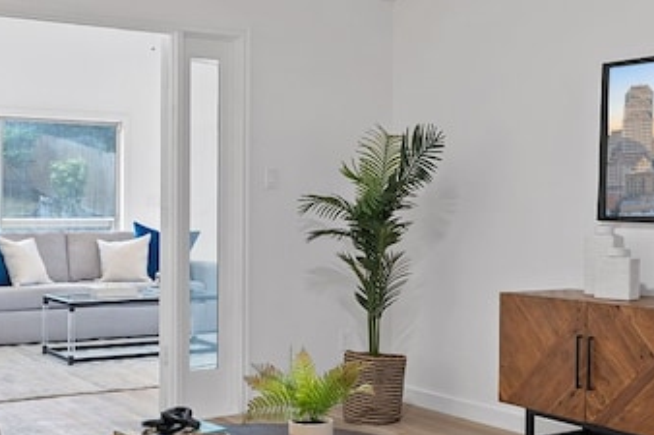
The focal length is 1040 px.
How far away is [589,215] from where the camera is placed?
15.4ft

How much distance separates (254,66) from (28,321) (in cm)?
362

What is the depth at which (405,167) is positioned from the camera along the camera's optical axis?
5362mm

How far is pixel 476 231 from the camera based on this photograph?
5316 millimetres

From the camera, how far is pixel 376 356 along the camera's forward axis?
5284 millimetres

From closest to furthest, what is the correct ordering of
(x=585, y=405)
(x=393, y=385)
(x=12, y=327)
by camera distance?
(x=585, y=405)
(x=393, y=385)
(x=12, y=327)

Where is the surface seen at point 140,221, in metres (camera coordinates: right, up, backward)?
(-1.76, -0.04, -9.80)

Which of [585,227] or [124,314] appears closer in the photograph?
[585,227]

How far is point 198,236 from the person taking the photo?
540cm

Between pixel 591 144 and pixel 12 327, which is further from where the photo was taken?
pixel 12 327

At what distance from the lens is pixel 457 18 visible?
17.9 feet

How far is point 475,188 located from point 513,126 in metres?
0.41

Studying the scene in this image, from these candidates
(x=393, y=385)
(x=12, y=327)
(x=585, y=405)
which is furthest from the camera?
(x=12, y=327)

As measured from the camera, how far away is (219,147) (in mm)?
5461

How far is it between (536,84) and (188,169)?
180 cm

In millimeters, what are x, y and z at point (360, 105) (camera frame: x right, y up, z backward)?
(191, 633, -5839)

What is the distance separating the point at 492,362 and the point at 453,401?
0.38m

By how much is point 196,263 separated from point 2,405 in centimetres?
140

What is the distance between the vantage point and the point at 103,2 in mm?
5004

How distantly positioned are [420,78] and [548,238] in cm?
133

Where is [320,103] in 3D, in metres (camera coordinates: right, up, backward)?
(-0.04, 0.63, -5.70)

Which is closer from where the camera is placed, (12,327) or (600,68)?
(600,68)

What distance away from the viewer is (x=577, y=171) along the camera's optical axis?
4.74 metres
